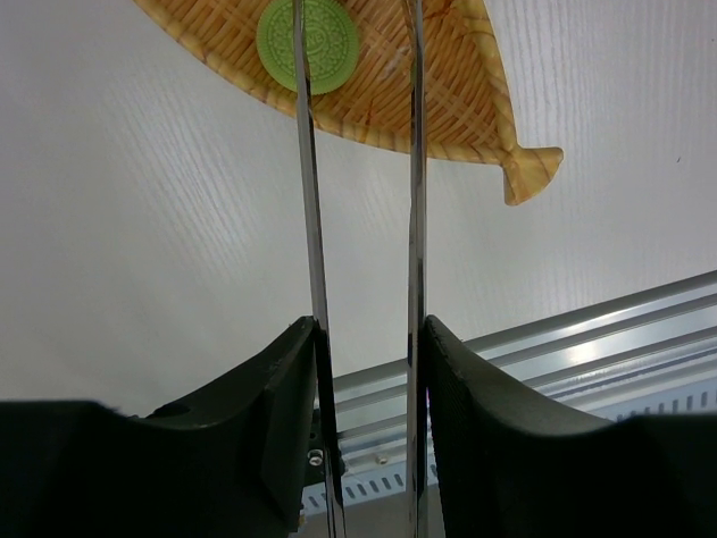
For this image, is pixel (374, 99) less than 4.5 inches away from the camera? No.
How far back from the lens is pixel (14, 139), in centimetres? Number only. 23.1
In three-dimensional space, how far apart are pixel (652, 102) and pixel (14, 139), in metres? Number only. 0.337
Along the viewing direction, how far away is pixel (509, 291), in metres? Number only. 0.289
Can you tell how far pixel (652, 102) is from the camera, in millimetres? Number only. 233
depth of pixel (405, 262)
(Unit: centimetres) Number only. 27.5
